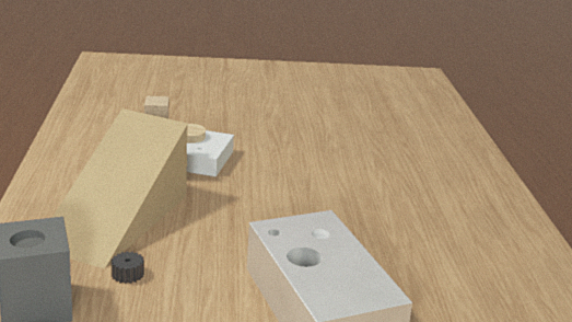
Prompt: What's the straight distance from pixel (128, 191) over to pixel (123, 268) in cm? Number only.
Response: 10.9

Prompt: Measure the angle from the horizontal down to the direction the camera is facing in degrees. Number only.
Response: 26

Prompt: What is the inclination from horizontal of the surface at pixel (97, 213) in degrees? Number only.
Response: 29

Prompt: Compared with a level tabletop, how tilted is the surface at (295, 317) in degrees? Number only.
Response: 90

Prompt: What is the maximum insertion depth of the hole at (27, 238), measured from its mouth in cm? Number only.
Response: 0.7

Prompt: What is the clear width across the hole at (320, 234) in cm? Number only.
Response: 1.8

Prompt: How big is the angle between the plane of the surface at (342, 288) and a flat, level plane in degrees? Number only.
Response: 0

